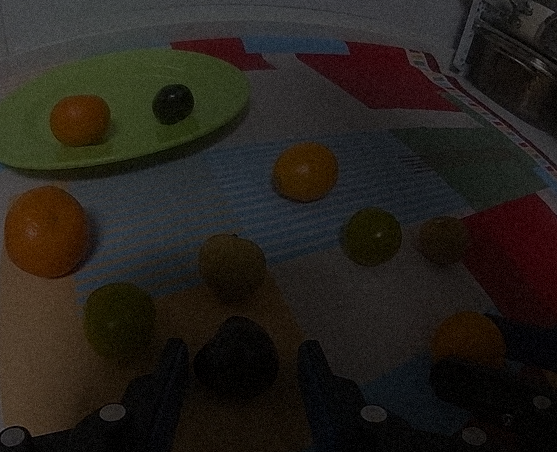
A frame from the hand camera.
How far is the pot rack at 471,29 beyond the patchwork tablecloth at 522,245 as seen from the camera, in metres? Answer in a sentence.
That's about 0.276m.

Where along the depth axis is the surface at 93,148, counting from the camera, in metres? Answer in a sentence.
It's 0.185m away.

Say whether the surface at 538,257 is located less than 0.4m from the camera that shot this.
Yes

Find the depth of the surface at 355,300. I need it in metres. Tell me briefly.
0.152m from the camera.

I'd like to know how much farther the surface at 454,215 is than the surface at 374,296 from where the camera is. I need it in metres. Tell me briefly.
Just about 0.060m.

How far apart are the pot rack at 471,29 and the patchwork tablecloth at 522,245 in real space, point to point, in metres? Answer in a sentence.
I'd say 0.497m.

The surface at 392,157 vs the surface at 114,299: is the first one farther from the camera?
Yes

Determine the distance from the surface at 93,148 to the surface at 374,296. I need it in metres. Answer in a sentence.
That's roughly 0.178m.

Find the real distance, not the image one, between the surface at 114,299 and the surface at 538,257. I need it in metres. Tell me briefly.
0.271m or so.

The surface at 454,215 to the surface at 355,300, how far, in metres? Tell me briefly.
Close to 0.115m.

